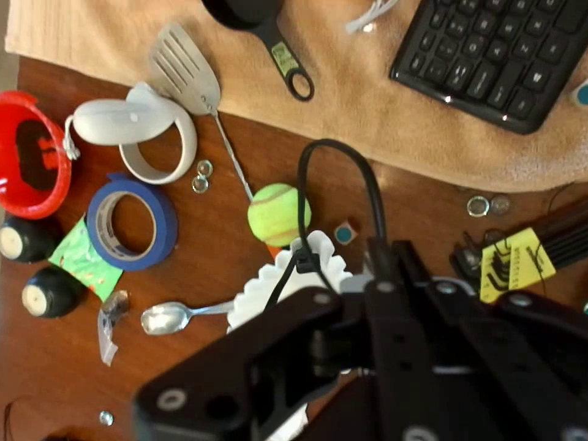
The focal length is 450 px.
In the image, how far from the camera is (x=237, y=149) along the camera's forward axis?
495 mm

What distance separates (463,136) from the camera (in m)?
0.411

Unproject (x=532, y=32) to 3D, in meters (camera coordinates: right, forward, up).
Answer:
(0.193, 0.359, 0.153)

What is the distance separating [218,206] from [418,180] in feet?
0.739

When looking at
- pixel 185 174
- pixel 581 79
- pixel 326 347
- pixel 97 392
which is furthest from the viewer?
pixel 97 392

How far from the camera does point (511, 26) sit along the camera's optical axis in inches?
14.26

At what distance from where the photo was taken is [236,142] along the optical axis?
1.622 ft

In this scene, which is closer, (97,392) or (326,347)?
(326,347)

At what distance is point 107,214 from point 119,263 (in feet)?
0.204

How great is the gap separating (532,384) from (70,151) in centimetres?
55.5

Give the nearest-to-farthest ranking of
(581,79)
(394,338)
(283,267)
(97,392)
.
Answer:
(394,338) < (581,79) < (283,267) < (97,392)

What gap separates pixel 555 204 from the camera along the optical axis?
0.403 metres

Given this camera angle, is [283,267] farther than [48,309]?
No

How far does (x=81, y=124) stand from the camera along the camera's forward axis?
0.407 meters

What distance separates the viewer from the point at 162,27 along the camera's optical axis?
48.7cm

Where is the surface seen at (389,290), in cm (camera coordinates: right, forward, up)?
(2.7, 12.6, -2.0)

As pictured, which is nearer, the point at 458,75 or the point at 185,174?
the point at 458,75

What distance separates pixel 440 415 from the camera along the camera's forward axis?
0.072m

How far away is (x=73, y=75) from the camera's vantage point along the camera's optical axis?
1.788 ft

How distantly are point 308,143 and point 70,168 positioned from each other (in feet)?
1.043

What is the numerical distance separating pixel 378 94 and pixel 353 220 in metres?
0.128

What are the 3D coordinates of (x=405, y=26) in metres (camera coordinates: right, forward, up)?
(0.100, 0.403, 0.176)

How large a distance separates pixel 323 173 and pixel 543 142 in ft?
0.672
